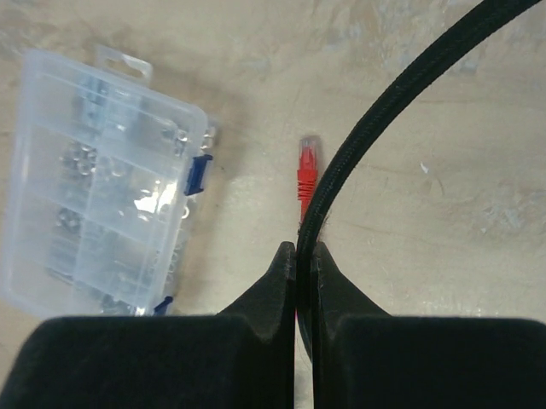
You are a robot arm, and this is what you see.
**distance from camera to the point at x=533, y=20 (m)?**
~0.207m

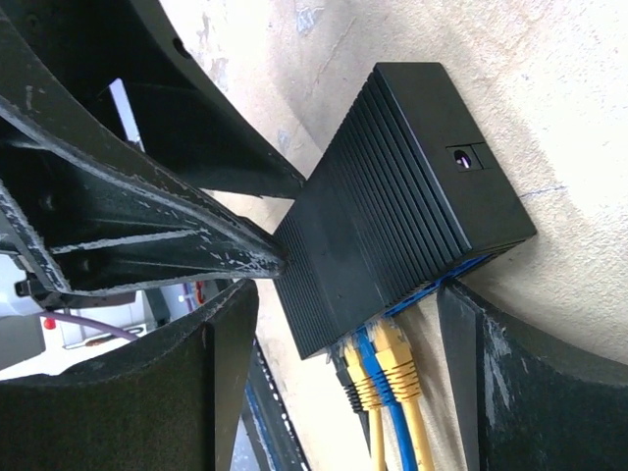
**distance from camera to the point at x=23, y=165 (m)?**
~0.136m

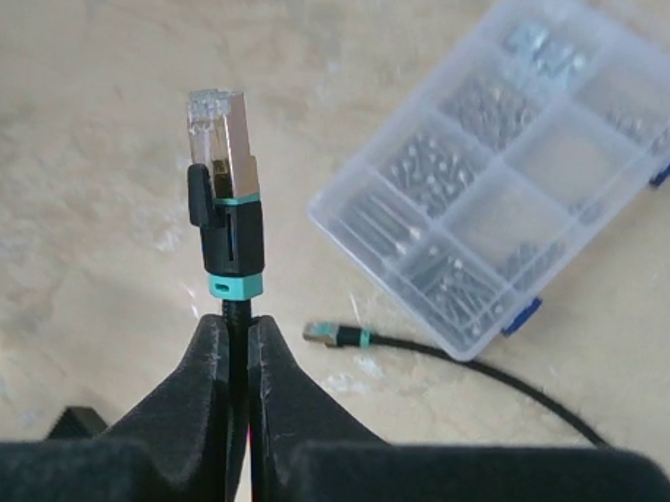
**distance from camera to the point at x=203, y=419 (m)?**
~0.083m

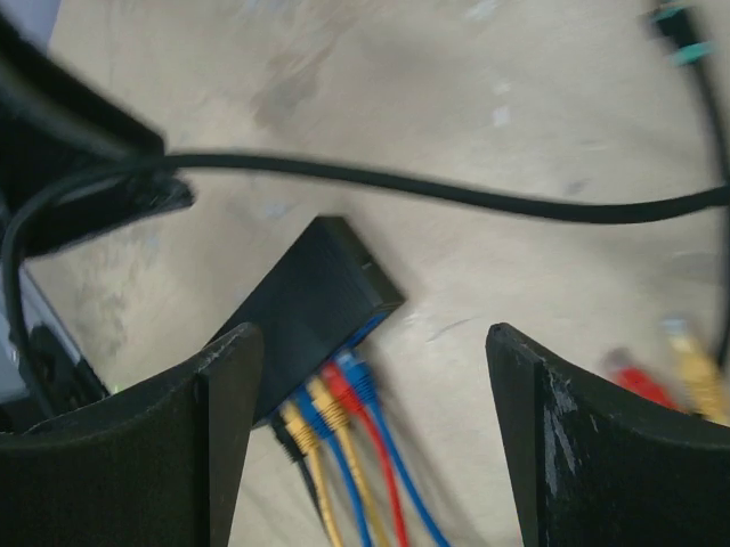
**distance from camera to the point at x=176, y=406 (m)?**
~0.085m

